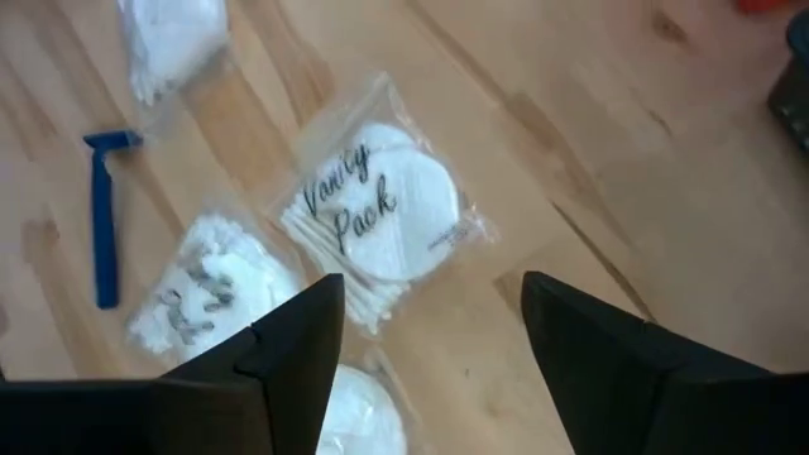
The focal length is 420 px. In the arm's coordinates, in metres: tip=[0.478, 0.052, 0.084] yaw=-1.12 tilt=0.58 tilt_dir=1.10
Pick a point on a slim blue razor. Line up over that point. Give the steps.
Slim blue razor: at (104, 215)
Spot straight below the gripper: (497, 282)
Offset right in the image ≈ -0.240 m
Offset up in the image ≈ 0.039 m
Image right, in the arm's axes = (cos(yaw), sin(yaw)) = (cos(-1.12), sin(-1.12)) = (0.436, -0.900)
Image up, in the arm's axes = (-sin(yaw), cos(yaw)) = (0.900, 0.436)
Move = offset right × image right + offset up × image up = -0.240 × (0.436, -0.900) + 0.039 × (0.900, 0.436) = (-0.070, 0.233) m
Target = tip + move = (0.478, 0.052) + (-0.070, 0.233) = (0.408, 0.285) m
Distance to move = √((-0.070)² + 0.233²) = 0.243 m
Lined up before the move (within 0.02 m)? 0.243 ≥ 0.02, so no
